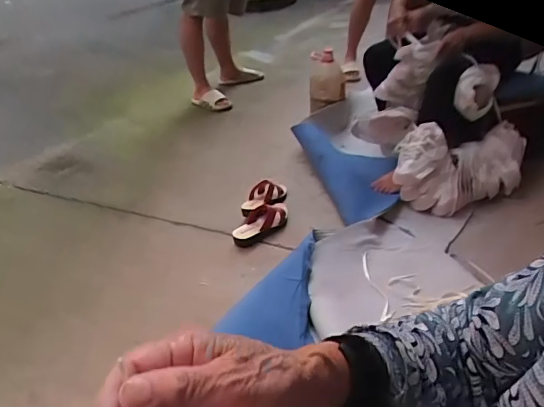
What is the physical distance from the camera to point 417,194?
4.877 feet

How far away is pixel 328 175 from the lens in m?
1.738

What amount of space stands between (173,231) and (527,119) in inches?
50.12

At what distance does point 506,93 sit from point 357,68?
1.224 metres

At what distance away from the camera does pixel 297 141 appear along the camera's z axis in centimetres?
207.6

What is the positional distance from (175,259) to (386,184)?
77.0cm

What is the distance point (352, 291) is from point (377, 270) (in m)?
0.109

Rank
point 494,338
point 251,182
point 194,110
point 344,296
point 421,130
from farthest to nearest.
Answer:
point 194,110
point 251,182
point 421,130
point 344,296
point 494,338

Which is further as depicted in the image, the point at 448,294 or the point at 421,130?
the point at 421,130

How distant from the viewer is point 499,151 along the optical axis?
61.40 inches

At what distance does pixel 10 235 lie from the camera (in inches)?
64.41

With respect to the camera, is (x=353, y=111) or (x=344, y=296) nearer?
(x=344, y=296)

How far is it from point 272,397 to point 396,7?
5.577 feet

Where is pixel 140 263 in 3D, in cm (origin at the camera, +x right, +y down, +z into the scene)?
(-44.5, 20.3, 155.8)

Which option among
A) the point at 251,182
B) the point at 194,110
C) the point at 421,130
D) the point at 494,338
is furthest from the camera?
the point at 194,110

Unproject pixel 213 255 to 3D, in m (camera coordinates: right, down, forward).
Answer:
(-0.177, 0.159, 1.394)

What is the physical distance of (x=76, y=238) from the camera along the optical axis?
160.5 cm

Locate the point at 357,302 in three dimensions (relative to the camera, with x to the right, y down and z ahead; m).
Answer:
(0.216, 0.249, 1.160)

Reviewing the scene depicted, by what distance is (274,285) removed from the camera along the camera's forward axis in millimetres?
1126

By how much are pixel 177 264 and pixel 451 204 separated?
91.4cm

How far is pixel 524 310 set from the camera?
325 millimetres

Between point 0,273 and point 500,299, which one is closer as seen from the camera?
point 500,299

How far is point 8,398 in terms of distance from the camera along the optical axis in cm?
102.6
